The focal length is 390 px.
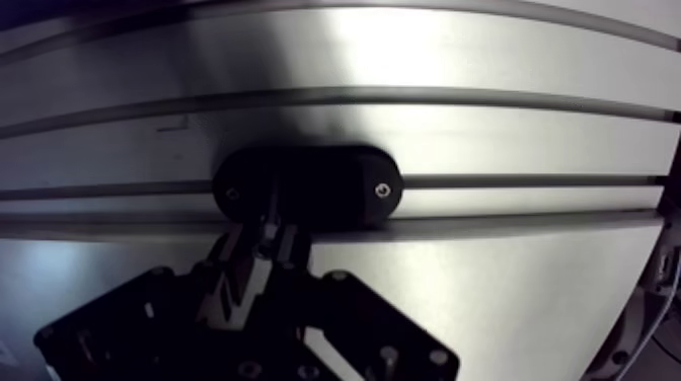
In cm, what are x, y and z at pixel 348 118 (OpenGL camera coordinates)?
(0.6, 4.3, -19.7)

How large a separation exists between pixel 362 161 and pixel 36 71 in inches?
8.16

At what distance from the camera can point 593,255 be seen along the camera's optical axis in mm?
229

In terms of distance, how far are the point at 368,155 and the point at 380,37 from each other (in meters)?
0.060

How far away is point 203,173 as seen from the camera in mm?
213

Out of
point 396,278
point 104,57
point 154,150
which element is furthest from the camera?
point 396,278

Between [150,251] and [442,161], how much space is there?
18.7 cm

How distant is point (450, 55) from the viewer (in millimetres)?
179

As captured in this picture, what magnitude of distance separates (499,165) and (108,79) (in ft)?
0.747

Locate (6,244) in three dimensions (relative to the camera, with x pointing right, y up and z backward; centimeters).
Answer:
(-26.8, -3.5, -22.9)

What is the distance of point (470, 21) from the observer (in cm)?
17.0

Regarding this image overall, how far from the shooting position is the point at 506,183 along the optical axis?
217mm

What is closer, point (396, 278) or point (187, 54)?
point (187, 54)

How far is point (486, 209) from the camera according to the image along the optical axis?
22.5 cm

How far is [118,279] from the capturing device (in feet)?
0.797

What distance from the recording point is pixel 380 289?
239mm

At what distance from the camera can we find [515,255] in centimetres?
22.8

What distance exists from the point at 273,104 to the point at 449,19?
100mm

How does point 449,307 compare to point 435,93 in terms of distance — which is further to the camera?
point 449,307

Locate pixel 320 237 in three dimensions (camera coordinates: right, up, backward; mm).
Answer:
(-9, -21, -222)

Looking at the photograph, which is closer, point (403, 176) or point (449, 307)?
point (403, 176)

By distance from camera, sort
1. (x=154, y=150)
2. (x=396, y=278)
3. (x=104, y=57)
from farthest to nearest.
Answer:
(x=396, y=278) → (x=154, y=150) → (x=104, y=57)

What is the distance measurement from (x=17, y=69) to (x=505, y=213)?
0.325 meters
